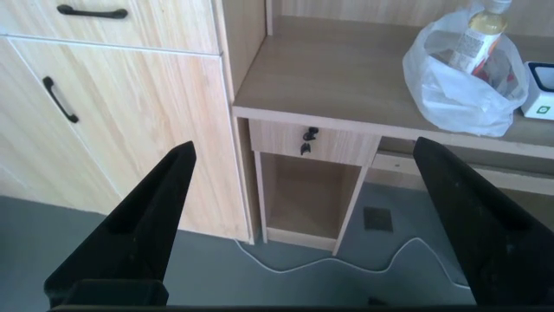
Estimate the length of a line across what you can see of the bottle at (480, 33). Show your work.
Actual span ~ 6.5 cm
Endpoints: (468, 26), (497, 42)
Apparent span = sqrt((497 - 468)**2 + (42 - 26)**2) = 33 px
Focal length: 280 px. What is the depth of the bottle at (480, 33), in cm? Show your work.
Distance = focal length * actual span / apparent span = 280 * 6.5 / 33 = 55.2 cm
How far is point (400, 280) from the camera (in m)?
1.008
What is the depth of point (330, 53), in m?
0.709
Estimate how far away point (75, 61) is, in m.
0.562
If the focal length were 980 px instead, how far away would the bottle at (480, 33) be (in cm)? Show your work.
Distance = focal length * actual span / apparent span = 980 * 6.5 / 33 = 193.0 cm
